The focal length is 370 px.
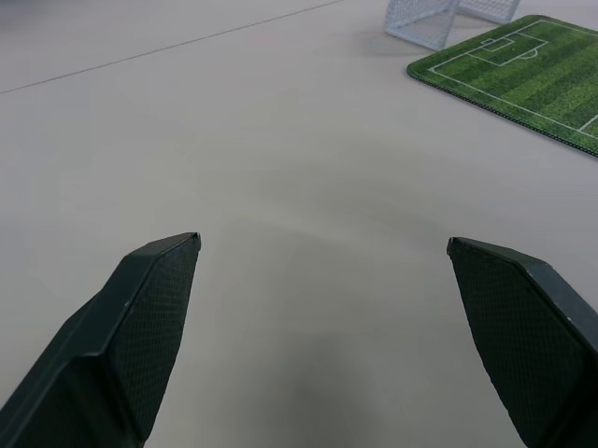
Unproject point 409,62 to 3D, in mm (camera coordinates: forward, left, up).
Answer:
(279, -85, 125)

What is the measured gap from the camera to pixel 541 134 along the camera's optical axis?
21.2 centimetres

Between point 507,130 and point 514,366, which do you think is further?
point 507,130

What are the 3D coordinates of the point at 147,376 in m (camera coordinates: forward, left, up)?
(0.067, 0.028, -0.028)

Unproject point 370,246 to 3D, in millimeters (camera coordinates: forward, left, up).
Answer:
(143, -28, -8)

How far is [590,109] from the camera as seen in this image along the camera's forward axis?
0.23 metres

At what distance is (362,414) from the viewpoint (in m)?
0.10

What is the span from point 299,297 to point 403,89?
184 millimetres

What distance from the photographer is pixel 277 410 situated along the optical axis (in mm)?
100

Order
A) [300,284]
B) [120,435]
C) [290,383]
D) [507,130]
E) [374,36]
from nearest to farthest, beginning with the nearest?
[120,435] → [290,383] → [300,284] → [507,130] → [374,36]

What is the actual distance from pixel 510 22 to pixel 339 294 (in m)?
0.35

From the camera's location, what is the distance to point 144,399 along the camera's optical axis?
6.6 cm

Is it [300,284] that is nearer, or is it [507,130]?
[300,284]

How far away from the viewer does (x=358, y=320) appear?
12.0 centimetres

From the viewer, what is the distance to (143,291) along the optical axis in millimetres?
65

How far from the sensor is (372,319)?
0.391ft

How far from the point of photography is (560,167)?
191 mm

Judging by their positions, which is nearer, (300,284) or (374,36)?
(300,284)

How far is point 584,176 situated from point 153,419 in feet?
0.71

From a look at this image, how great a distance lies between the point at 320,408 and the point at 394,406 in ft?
0.07

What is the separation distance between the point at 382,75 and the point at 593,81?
0.481 feet

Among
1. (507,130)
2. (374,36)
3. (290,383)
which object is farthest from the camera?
(374,36)

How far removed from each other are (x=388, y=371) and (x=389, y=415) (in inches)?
0.51
